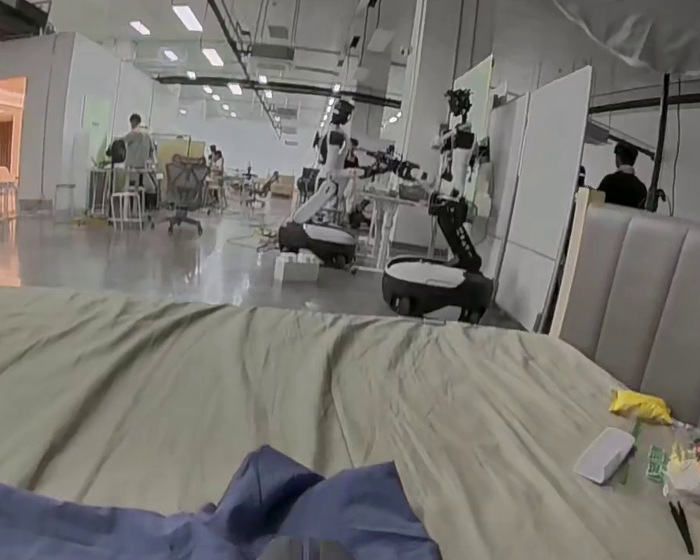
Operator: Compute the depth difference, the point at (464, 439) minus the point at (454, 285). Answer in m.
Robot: -2.219 metres.
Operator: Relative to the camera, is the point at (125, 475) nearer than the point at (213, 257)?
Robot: Yes.
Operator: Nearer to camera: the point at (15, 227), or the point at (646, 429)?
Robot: The point at (646, 429).
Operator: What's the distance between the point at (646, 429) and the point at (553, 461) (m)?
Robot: 0.259 metres.
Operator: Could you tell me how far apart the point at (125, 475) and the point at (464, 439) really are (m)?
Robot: 0.391 metres.
